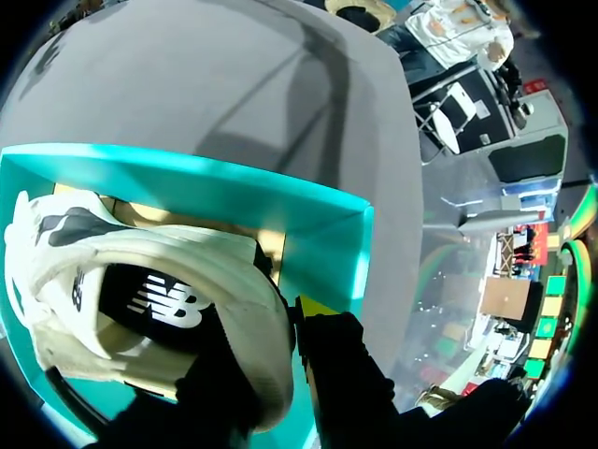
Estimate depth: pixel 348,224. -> 11.9 cm
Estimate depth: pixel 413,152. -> 34.5 cm
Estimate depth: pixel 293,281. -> 18.6 cm
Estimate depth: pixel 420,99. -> 124.7 cm
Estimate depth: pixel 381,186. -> 29.9 cm
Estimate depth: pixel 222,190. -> 10.1 cm
